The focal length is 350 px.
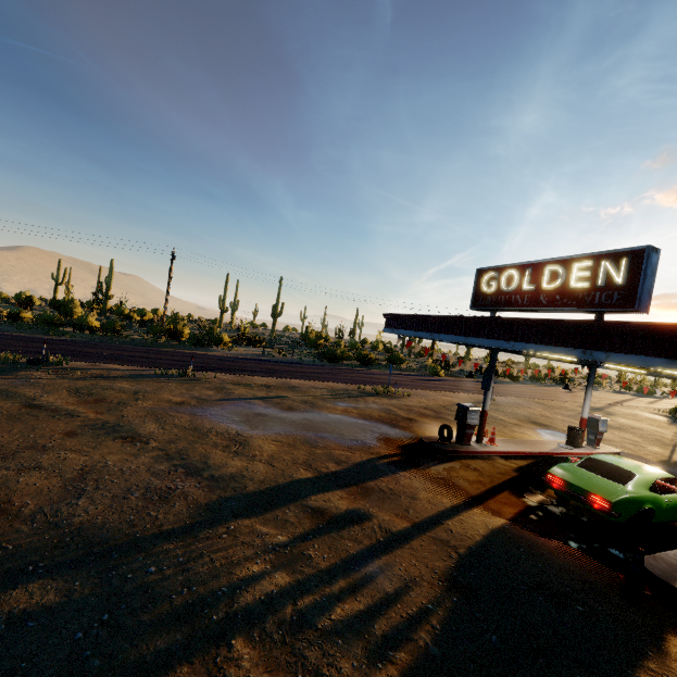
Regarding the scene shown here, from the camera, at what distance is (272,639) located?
4218 mm

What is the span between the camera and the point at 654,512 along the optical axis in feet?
27.3

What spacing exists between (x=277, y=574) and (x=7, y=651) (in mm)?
3066

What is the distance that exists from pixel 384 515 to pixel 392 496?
1.04 meters

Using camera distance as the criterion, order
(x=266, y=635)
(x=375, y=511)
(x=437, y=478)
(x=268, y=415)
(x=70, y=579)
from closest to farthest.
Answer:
(x=266, y=635) < (x=70, y=579) < (x=375, y=511) < (x=437, y=478) < (x=268, y=415)

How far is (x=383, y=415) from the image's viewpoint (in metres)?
16.6

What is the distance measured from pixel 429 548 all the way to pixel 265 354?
90.5 feet

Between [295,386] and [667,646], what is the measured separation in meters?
16.7

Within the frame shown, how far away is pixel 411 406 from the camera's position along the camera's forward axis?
63.5 ft

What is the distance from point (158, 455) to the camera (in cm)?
883

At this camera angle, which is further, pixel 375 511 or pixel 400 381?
pixel 400 381

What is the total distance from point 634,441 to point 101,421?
26560 millimetres

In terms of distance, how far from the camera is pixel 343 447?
37.8 ft

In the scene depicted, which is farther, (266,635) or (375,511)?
(375,511)

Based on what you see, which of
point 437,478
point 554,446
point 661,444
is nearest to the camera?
point 437,478

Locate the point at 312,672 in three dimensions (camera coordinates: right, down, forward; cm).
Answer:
(-29, 379, 390)

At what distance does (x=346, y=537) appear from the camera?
650 cm

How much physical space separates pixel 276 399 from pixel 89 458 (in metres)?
8.77

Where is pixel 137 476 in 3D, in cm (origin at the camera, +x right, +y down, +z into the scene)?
(-441, 305, 762)

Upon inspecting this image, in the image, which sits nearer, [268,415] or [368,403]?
[268,415]

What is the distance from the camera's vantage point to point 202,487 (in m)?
7.53

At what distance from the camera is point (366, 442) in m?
12.3

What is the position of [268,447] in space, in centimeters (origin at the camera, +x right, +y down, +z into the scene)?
(-209, 330, 1044)
